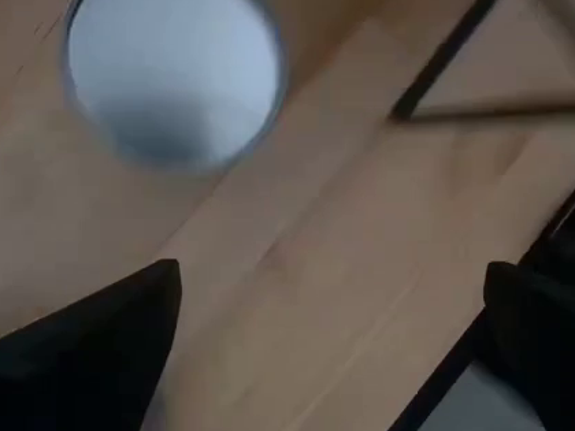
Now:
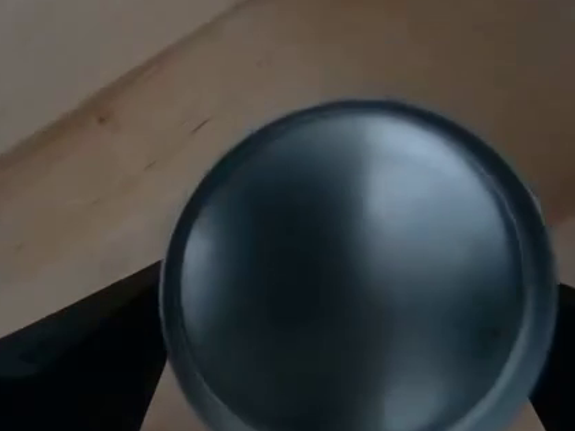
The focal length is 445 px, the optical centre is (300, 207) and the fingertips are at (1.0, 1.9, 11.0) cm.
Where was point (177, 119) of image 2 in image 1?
[29, 26]
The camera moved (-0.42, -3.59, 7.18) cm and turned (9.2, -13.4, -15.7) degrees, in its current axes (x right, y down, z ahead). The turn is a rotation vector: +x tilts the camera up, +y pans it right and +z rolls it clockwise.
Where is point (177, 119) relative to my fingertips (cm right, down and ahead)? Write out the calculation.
In image 1: (29, 26)
Lens distortion: too large to triangulate
Estimated depth ≈ 16.8 cm
Right of the camera = (x - centre x) × depth / focal length = (177 - 300) × 16.8 / 445 = -4.6 cm
Down from the camera = (y - centre y) × depth / focal length = (119 - 207) × 16.8 / 445 = -3.3 cm
From the fingertips = (right, down, depth) - fingertips = (-4.6, -3.3, 16.8) - (1.0, 1.9, 11.0) = (-5.6, -5.2, 5.8) cm
Would closing now pinch that exact spot? no
